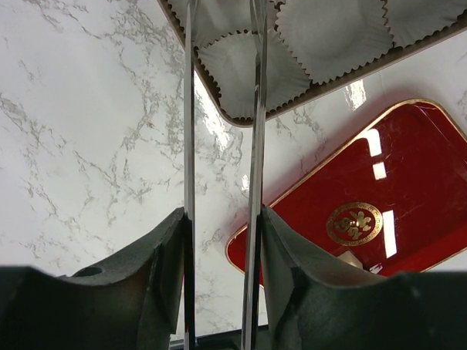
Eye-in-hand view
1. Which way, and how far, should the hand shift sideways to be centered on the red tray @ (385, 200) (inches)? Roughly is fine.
6 in to the right
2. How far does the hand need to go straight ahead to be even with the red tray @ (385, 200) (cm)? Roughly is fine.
around 9 cm
